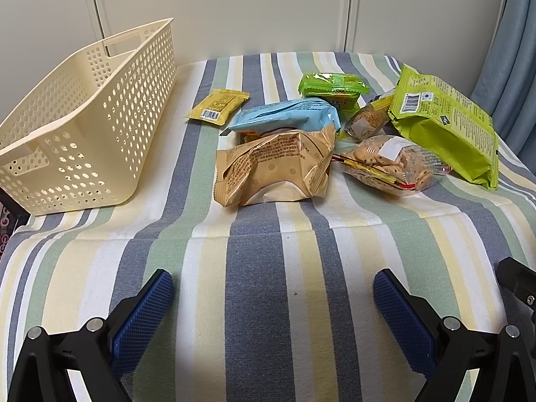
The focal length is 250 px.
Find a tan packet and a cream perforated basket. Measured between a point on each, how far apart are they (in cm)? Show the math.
Tan packet: pixel (284, 166), depth ≈ 18.2 cm
Cream perforated basket: pixel (72, 148), depth ≈ 12.9 cm
Offset in the image plane ≈ 14.7 cm
Depth offset = 18.2 - 12.9 = 5.3 cm
Straight-line distance = sqrt(offset in the image plane^2 + depth offset^2) = sqrt(14.7^2 + 5.3^2) = 15.6 cm
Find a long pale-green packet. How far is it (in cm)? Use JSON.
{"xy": [430, 113], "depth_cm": 18.0}
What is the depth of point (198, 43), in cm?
35.5
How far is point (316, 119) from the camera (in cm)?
20.3
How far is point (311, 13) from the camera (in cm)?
33.7
